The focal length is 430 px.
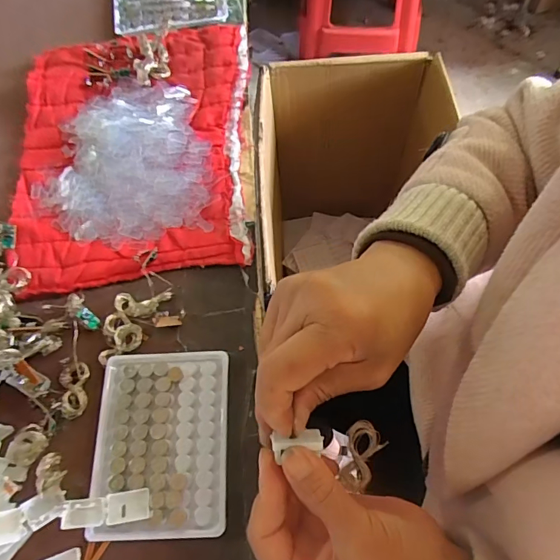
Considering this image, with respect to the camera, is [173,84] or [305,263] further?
[305,263]

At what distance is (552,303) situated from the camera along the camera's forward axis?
0.193 meters

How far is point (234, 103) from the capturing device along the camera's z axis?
1.512 ft

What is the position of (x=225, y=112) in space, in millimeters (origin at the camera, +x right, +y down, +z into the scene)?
(-55, -168, 455)

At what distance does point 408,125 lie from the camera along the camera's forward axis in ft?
2.886

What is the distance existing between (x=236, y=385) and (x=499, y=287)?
0.656ft

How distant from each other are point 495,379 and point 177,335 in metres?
0.241

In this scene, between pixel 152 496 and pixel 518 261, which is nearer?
pixel 518 261

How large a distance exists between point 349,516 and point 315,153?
0.806m

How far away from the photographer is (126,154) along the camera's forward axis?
424mm

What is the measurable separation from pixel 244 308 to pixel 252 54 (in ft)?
4.888

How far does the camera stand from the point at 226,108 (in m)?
0.457

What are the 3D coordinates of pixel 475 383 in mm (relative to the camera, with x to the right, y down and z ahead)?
(105, 56, 223)

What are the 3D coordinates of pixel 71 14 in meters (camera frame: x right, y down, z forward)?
(-0.268, -0.338, 0.592)

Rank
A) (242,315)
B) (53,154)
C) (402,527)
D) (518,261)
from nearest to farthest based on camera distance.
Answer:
(402,527) → (518,261) → (242,315) → (53,154)

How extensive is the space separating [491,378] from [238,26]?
18.80 inches

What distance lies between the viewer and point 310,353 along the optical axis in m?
0.197

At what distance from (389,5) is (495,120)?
1767 mm

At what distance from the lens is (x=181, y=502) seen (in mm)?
286

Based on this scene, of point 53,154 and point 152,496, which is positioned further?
point 53,154

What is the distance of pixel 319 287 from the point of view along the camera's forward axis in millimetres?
207

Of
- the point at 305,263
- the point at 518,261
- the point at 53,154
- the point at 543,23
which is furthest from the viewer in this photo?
the point at 543,23

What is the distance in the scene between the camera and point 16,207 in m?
0.410
